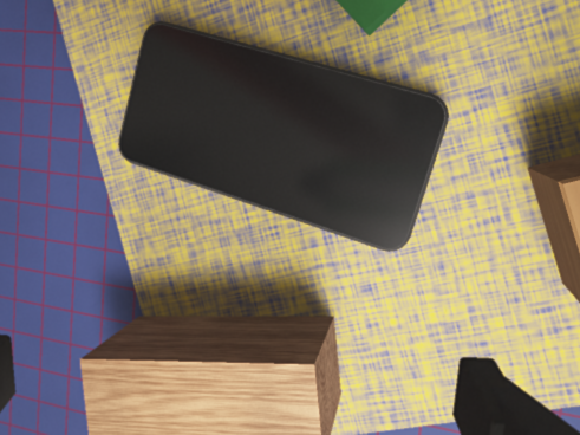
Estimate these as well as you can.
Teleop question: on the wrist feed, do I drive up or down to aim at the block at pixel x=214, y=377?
Camera frame says down.

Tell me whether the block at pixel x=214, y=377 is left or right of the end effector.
That's left.

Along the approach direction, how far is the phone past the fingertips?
6.0 inches along the approach axis.

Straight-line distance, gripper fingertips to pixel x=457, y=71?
approx 7.1 inches

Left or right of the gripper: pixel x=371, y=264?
Right for pixel x=371, y=264.

